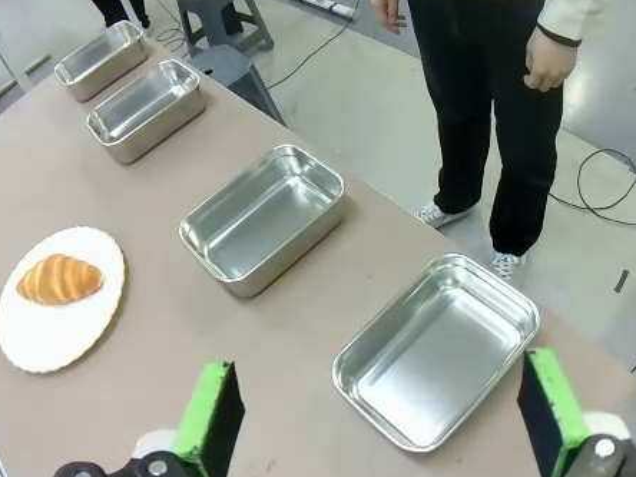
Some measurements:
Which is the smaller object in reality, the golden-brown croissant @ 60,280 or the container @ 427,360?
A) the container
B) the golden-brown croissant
B) the golden-brown croissant
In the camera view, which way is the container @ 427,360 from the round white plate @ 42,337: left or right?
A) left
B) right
B) right
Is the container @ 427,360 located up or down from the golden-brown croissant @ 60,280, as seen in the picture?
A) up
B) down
B) down
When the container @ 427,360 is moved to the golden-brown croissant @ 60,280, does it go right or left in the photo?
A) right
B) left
B) left
